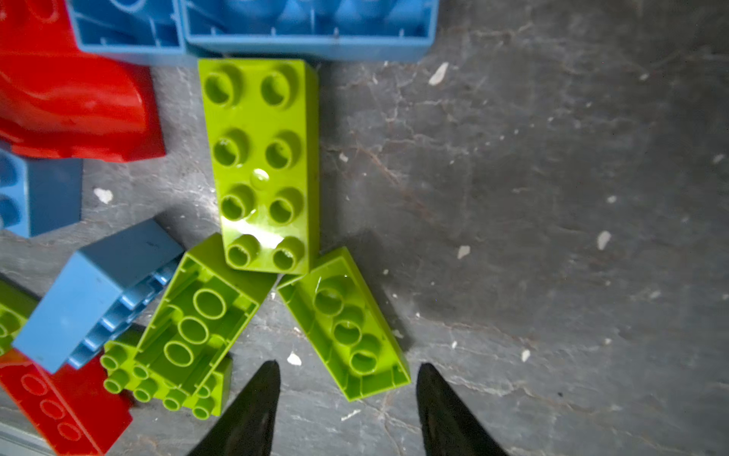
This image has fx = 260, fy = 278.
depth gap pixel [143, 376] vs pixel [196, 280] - 2 centimeters
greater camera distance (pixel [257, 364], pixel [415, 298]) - Pixel [257, 364]
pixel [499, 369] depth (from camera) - 12 centimeters
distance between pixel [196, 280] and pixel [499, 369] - 14 centimeters
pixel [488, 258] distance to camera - 10 centimeters
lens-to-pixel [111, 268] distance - 9 centimeters
